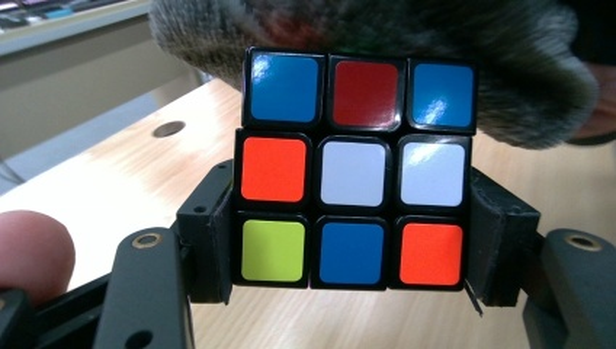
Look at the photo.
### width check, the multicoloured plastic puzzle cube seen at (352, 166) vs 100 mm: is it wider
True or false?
False.

